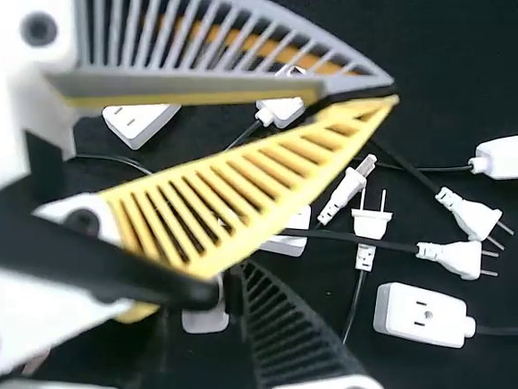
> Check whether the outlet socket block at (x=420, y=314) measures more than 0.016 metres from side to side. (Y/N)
Y
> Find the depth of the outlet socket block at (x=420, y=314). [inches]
9.4 inches
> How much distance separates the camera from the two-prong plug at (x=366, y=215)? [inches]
10.3 inches
